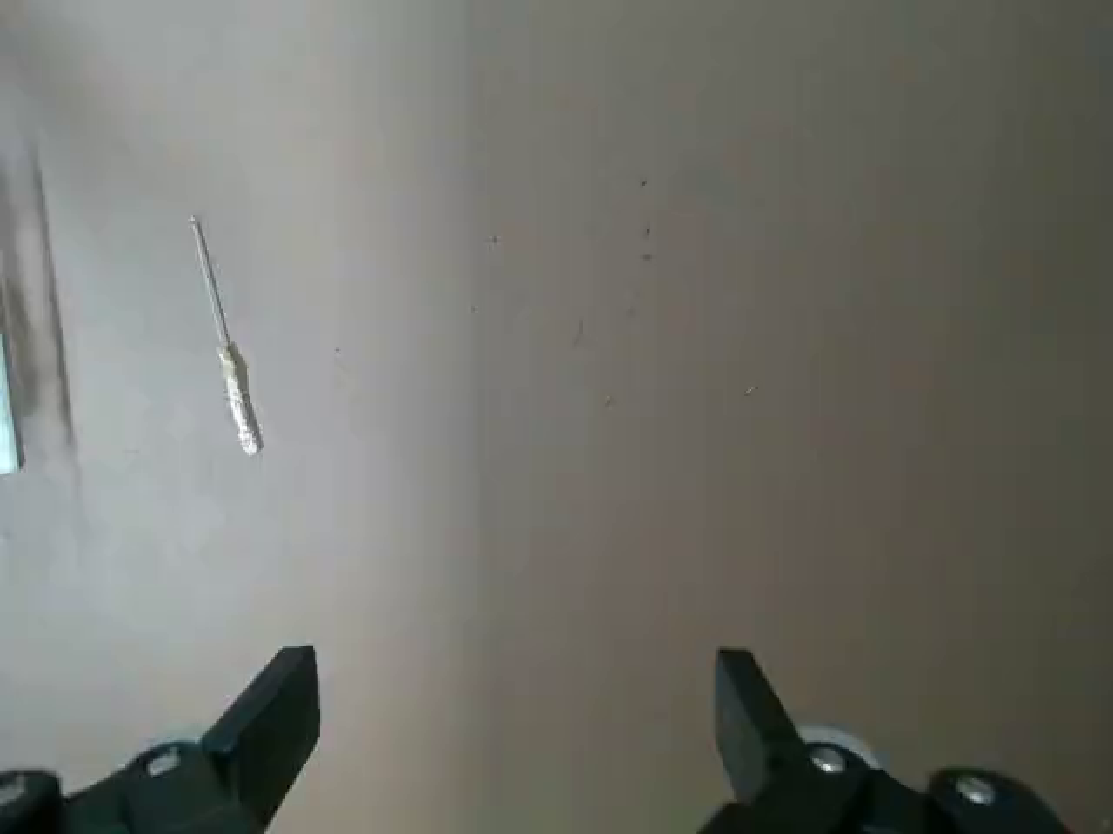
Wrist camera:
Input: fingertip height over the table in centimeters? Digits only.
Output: 39.6
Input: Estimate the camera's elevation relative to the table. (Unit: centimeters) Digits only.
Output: 53.8
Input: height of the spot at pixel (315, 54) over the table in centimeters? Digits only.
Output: 0.0
